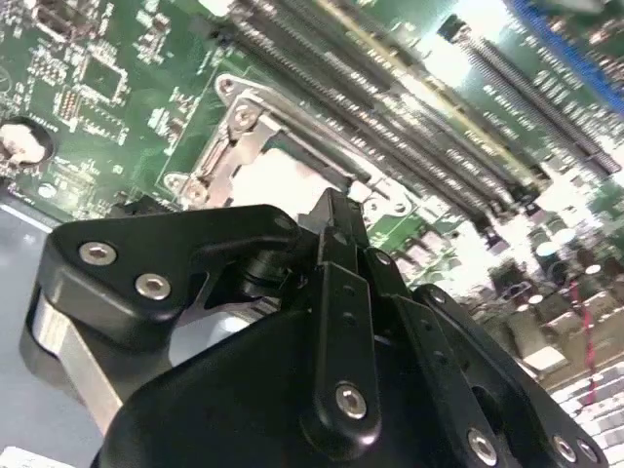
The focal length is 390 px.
Distance from camera: which is greater, pixel <341, 311> or pixel <550, 256>? -> pixel <550, 256>
Say how far pixel <482, 370> is from pixel <224, 363>. In metres, please. -> 0.067 m
Work out how far pixel <140, 369> is from the camera's viewpoint. In metres, please. -> 0.067 m
Quick one: depth of pixel <274, 157>, in metres? -> 0.170 m
am i right that pixel <224, 363> is further from camera than pixel <451, 35>
Yes or no? -> no
What distance is there between pixel <451, 35> and pixel <550, 256>, in metres? -> 0.122 m
Depth to pixel <482, 370>, please. In metres, please. -> 0.098 m
What's the as-the-crow-flies distance from pixel <274, 157> to pixel <341, 311>, in metres? -> 0.103 m
